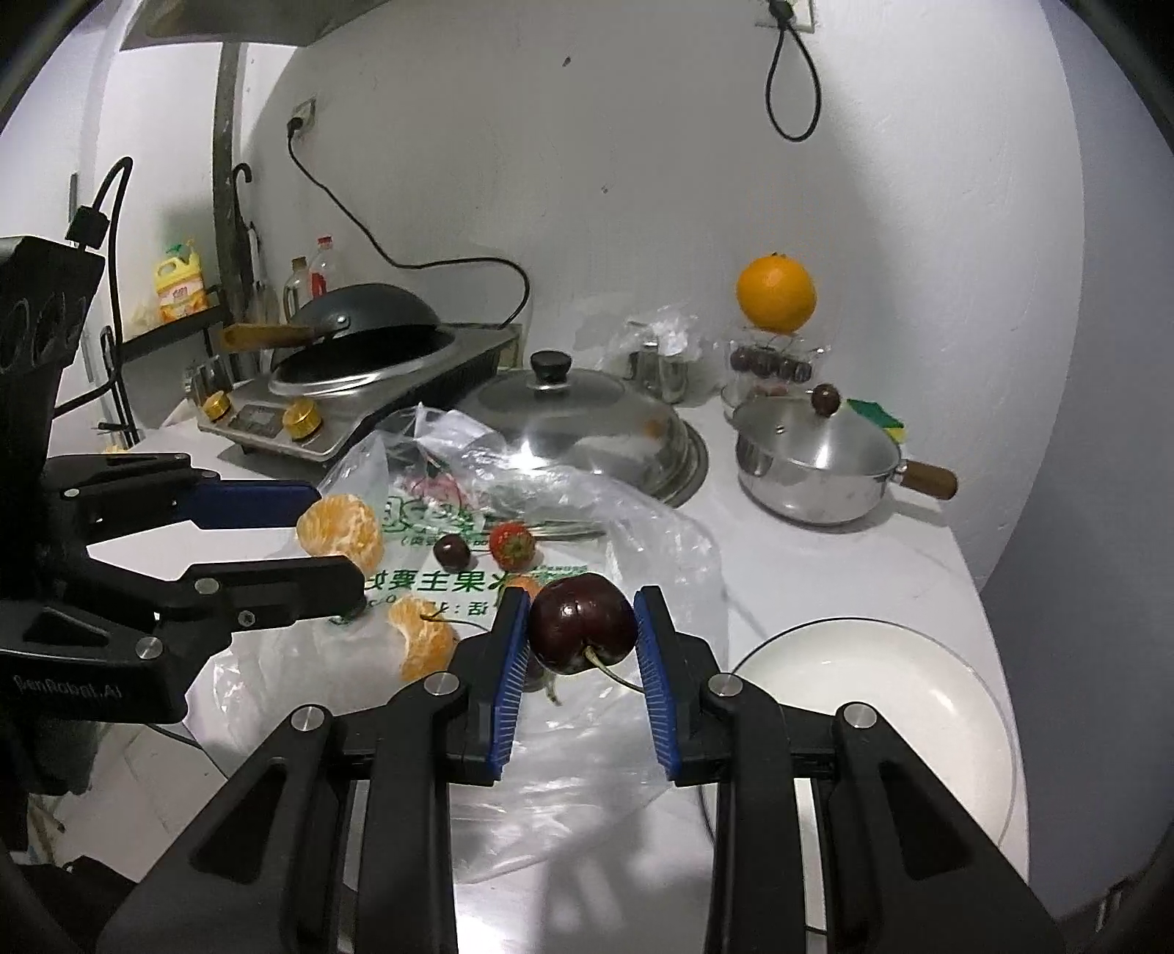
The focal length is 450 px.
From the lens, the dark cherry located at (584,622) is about 107 mm away.
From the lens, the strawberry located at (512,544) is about 309 mm away.
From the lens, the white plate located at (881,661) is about 211 mm away.
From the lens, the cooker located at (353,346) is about 530 mm away.
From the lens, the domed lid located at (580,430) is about 399 mm away.
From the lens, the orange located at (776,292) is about 425 mm away.
